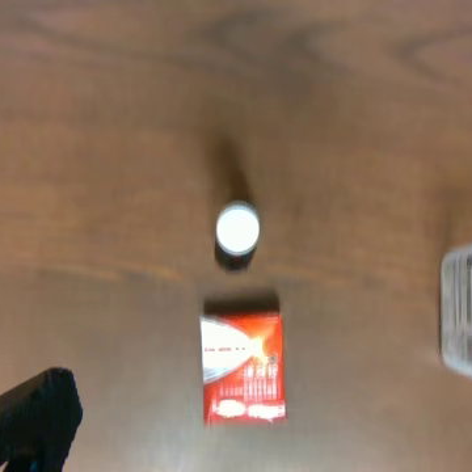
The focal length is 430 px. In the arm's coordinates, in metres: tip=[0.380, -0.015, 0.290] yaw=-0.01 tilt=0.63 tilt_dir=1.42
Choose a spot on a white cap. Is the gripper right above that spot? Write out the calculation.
White cap: at (236, 227)
Going straight down, the gripper lands at: (236, 330)
Gap right in the picture ~ -0.004 m
Gap up in the picture ~ 0.073 m
Picture right, in the arm's axes = (cos(yaw), sin(yaw)) = (cos(-0.01), sin(-0.01)) = (1.000, -0.010)
Picture up, in the arm's axes = (-sin(yaw), cos(yaw)) = (0.010, 1.000)
Move = gap right * picture right + gap up * picture up = -0.004 * (1.000, -0.010) + 0.073 * (0.010, 1.000) = (-0.003, 0.073) m
Goal = tip + move = (0.380, -0.015) + (-0.003, 0.073) = (0.377, 0.058) m
Distance to move = sqrt((-0.003)**2 + 0.073**2) = 0.073 m
Lined up (within 0.02 m)? 0.073 >= 0.02, so no
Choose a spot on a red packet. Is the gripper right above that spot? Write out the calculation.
Red packet: at (239, 336)
Going straight down, the gripper lands at: (236, 330)
Gap right in the picture ~ 0.002 m
Gap up in the picture ~ -0.004 m
Picture right, in the arm's axes = (cos(yaw), sin(yaw)) = (cos(-0.01), sin(-0.01)) = (1.000, -0.010)
Picture up, in the arm's axes = (-sin(yaw), cos(yaw)) = (0.010, 1.000)
Move = gap right * picture right + gap up * picture up = 0.002 * (1.000, -0.010) + (-0.004) * (0.010, 1.000) = (0.002, -0.004) m
Goal = tip + move = (0.380, -0.015) + (0.002, -0.004) = (0.382, -0.019) m
Distance to move = sqrt(0.002**2 + (-0.004)**2) = 0.004 m
Lined up (within 0.02 m)? 0.004 < 0.02, so yes
